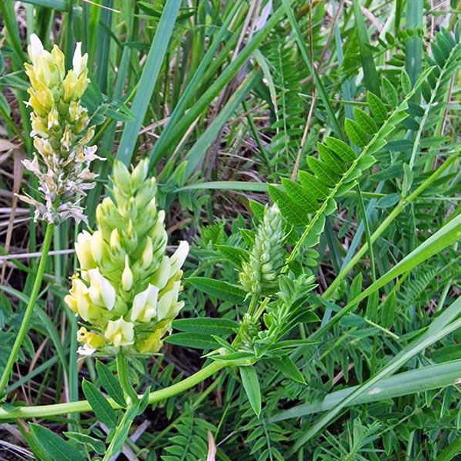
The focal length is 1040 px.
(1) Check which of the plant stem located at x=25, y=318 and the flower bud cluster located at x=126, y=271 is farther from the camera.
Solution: The plant stem is more distant.
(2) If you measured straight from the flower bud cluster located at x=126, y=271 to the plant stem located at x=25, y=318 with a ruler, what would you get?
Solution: About 10.6 cm.
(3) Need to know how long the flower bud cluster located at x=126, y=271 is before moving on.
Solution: Maybe 7.2 cm.
